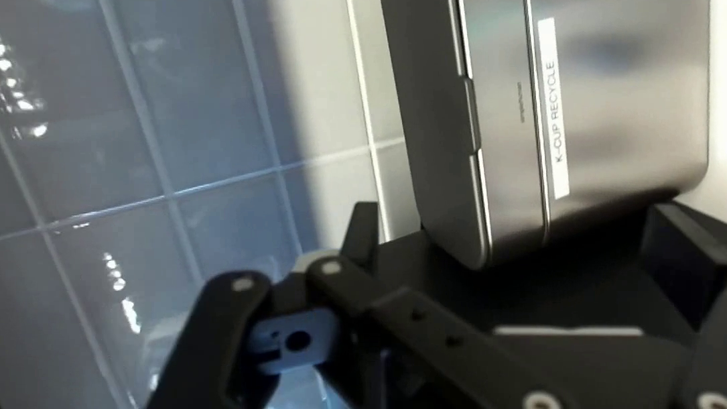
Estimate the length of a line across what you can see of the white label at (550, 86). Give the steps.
Real size ≈ 12.2 cm
Endpoints: (544, 19), (561, 197)
Apparent size = √((561 − 544)² + (197 − 19)²) = 179 px
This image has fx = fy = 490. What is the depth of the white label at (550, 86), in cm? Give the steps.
Distance = focal length × real size / apparent size = 490 × 12.2 / 179 = 33.4 cm
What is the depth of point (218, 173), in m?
0.489
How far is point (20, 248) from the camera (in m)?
0.433
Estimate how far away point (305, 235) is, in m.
0.546
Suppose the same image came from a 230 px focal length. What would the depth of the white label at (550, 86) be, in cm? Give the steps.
Distance = focal length × real size / apparent size = 230 × 12.2 / 179 = 15.7 cm
